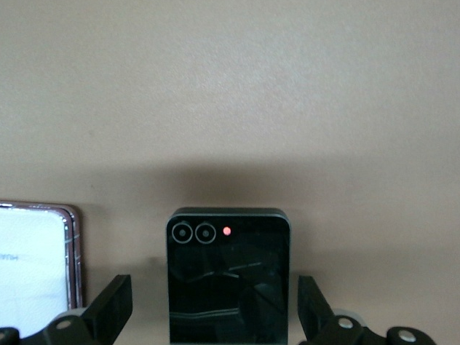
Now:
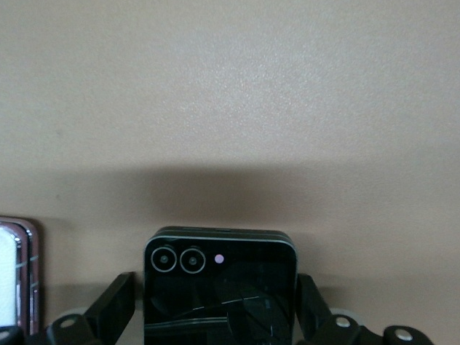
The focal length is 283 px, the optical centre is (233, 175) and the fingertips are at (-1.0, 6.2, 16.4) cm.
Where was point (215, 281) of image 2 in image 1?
[224, 249]
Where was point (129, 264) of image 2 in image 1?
[153, 239]
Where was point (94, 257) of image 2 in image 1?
[124, 234]
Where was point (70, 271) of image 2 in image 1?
[104, 246]
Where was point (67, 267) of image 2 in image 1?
[102, 243]
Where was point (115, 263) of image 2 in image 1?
[141, 239]
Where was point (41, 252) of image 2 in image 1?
[81, 232]
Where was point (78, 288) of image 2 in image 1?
[112, 261]
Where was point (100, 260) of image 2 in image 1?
[128, 237]
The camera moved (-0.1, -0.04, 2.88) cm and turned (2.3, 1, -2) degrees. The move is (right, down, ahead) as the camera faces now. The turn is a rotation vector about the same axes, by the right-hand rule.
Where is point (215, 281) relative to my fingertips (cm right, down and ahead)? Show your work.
In image 1: (224, 249)
Lens distortion: small
Without the rotation = (224, 249) rotated by (-2.3, -1, 2) degrees = (216, 261)
Parallax in y = 261 - 281 = -20 px
Pixels from centre = 261 - 175 = 86 px
Depth = (focal length × move down - pixels from centre × move ahead) / parallax = (283 × (-0.04) - 86 × 2.88) / (-20) = (-11.32 - 247.68) / (-20) = -259 / (-20) = 12.9 cm
Right of the camera = (x - centre x) × depth / focal length = (215 - 233) × 12.9 / 283 = -0.8 cm
Down from the camera = (y - centre y) × depth / focal length = (281 - 175) × 12.9 / 283 = 4.8 cm
From the fingertips = (right, down, depth) - fingertips = (-0.8, 4.8, 12.9) - (-1.0, 6.2, 16.4) = (0.2, -1.4, -3.5) cm
Would closing now pinch that exact spot? maybe
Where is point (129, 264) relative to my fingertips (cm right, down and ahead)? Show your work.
In image 1: (153, 239)
Lens distortion: small
Without the rotation = (153, 239) rotated by (-2.3, -1, 2) degrees = (144, 248)
Parallax in y = 248 - 264 = -16 px
Pixels from centre = 248 - 175 = 73 px
Depth = (focal length × move down - pixels from centre × move ahead) / parallax = (283 × (-0.04) - 73 × 2.88) / (-16) = (-11.32 - 210.24) / (-16) = -221.56 / (-16) = 13.8 cm
Right of the camera = (x - centre x) × depth / focal length = (129 - 233) × 13.8 / 283 = -5.1 cm
Down from the camera = (y - centre y) × depth / focal length = (264 - 175) × 13.8 / 283 = 4.3 cm
From the fingertips = (right, down, depth) - fingertips = (-5.1, 4.3, 13.8) - (-1.0, 6.2, 16.4) = (-4.1, -1.9, -2.6) cm
Would closing now pinch that exact spot? no
